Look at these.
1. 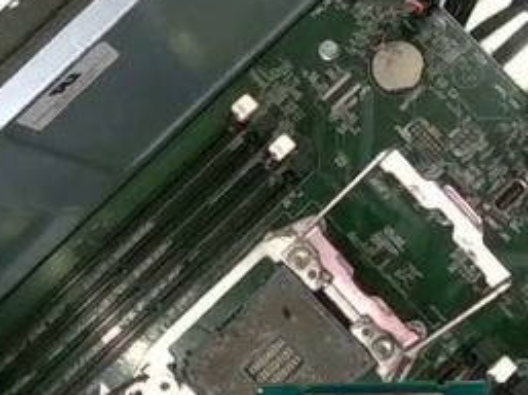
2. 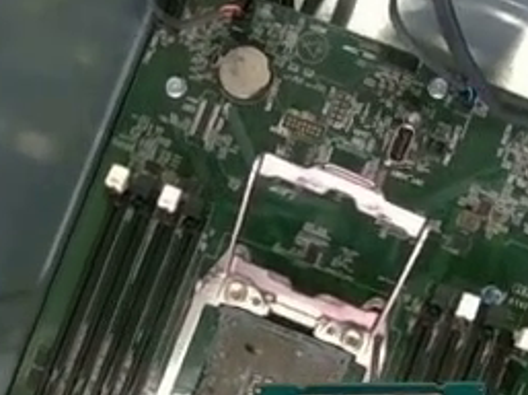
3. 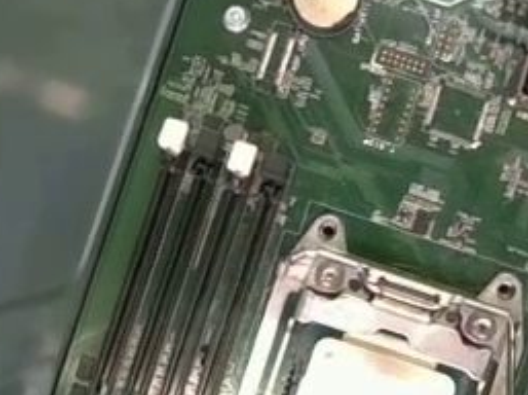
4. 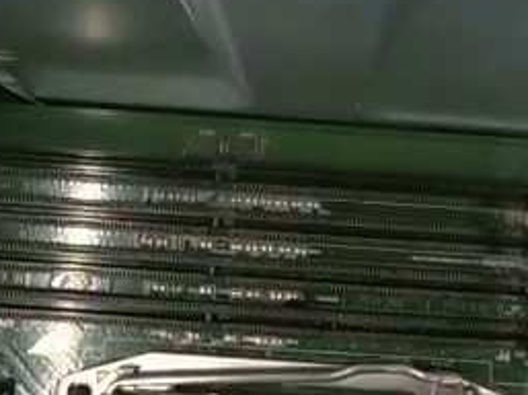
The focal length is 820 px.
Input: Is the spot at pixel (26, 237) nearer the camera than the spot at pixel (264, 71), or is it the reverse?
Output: the spot at pixel (264, 71)
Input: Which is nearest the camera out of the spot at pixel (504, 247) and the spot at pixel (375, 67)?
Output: the spot at pixel (375, 67)
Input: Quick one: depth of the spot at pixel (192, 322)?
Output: 180 mm
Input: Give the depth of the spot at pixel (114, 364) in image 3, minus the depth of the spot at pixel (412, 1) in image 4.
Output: 159 mm
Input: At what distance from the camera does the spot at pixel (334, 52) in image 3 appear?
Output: 244 mm
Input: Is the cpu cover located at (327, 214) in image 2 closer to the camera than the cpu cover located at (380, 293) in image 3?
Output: no
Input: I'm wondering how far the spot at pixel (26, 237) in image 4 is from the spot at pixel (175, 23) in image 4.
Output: 83 mm
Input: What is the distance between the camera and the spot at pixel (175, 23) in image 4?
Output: 117 mm
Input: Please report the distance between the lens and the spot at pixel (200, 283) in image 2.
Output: 309 mm
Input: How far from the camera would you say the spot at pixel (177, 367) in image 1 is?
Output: 315 mm
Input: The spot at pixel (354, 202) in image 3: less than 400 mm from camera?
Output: yes
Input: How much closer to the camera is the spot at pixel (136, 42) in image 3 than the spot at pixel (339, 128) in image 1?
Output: 93 mm
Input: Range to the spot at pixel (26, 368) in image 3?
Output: 230 mm
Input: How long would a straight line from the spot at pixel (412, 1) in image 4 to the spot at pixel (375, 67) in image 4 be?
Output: 34 mm
